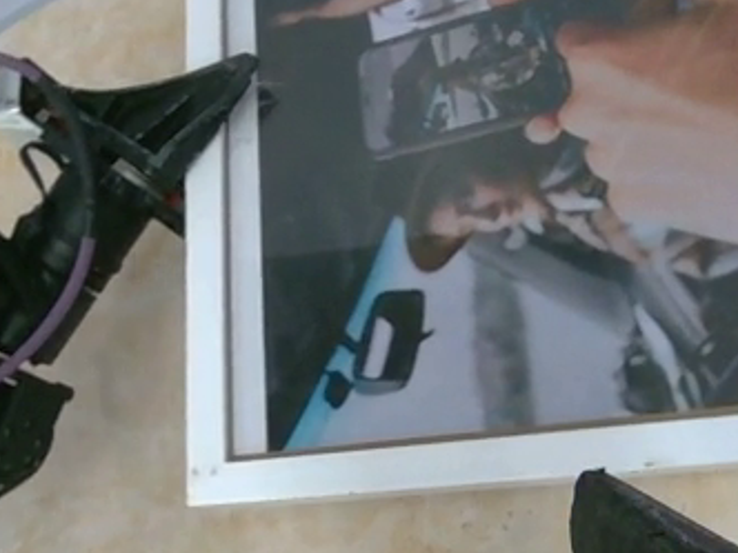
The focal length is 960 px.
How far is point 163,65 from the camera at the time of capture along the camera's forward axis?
69.2cm

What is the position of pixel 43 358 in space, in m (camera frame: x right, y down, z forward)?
(-0.182, 0.046, 0.523)

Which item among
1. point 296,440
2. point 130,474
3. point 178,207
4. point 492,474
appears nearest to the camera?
point 492,474

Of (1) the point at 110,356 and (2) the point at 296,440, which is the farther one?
(1) the point at 110,356

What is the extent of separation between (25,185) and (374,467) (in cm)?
38.9

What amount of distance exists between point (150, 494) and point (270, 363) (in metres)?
0.14

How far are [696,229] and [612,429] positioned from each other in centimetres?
10.5

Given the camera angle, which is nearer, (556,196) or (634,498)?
(634,498)

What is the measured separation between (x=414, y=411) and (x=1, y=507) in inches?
12.77

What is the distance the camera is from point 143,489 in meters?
0.59

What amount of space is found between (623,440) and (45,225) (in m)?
0.32

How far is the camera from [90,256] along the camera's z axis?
0.51 m

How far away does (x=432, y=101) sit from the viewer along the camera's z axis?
537 mm

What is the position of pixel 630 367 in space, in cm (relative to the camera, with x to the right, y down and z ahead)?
(12.3, 4.4, 46.4)

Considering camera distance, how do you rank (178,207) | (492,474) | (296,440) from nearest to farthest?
(492,474) < (296,440) < (178,207)

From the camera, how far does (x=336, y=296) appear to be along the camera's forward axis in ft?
1.70

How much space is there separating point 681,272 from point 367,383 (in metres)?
0.16

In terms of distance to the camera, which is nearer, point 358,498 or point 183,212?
point 358,498

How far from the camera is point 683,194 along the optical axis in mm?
482

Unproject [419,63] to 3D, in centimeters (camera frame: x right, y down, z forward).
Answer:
(2.6, -11.7, 54.7)

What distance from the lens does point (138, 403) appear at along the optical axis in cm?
60.8

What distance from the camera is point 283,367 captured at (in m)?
0.51

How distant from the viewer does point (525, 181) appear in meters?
0.51
